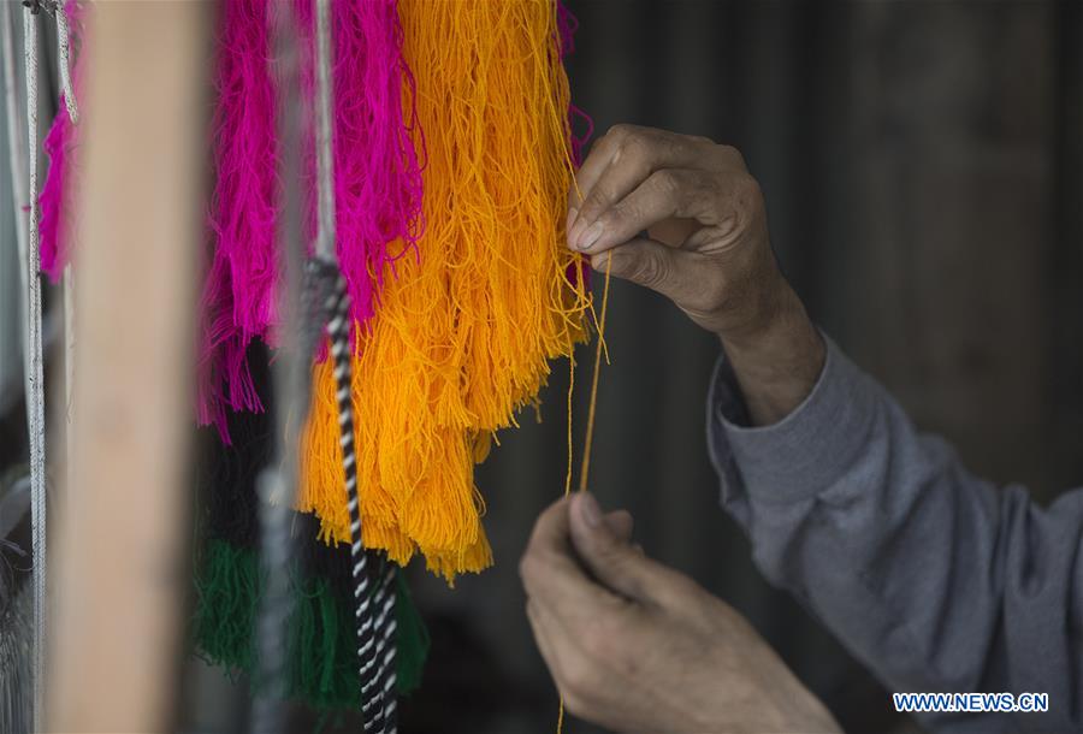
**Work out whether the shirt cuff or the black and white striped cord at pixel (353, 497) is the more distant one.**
the shirt cuff

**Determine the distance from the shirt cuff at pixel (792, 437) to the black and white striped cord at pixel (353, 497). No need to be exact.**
0.30 metres

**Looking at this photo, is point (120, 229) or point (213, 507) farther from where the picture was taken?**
point (213, 507)

